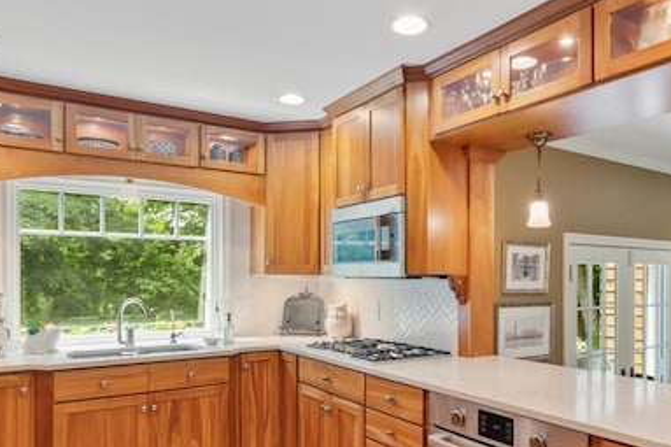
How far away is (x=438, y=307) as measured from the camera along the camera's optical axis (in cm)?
331

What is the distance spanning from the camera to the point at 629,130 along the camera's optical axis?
3452 mm

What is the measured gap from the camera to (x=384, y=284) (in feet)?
12.5

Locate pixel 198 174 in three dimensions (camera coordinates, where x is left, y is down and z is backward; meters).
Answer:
(0.92, -0.32, -3.84)

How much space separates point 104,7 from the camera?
2.43m

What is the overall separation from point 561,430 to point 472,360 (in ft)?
3.85

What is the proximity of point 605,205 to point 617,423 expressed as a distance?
263cm

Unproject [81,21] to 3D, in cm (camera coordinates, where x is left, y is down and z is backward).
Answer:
(110, -87, -257)

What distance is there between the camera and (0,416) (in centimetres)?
290

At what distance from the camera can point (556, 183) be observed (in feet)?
11.9

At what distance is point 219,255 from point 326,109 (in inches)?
55.2

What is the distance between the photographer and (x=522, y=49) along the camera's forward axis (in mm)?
2320

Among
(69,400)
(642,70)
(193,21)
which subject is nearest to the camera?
(642,70)

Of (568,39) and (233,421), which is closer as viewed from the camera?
(568,39)

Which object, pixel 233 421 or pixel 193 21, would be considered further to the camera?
pixel 233 421

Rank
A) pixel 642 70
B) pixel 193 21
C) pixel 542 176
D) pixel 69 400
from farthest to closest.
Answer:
pixel 542 176
pixel 69 400
pixel 193 21
pixel 642 70

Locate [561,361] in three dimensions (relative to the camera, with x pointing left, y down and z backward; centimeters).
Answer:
(-154, 94, -351)

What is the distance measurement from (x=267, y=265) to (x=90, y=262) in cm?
119

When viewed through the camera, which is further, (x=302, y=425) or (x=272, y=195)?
(x=272, y=195)

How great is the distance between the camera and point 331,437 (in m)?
3.07

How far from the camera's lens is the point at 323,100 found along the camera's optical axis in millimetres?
3573

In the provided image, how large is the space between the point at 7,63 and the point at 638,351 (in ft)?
14.8

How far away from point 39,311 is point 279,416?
170 cm
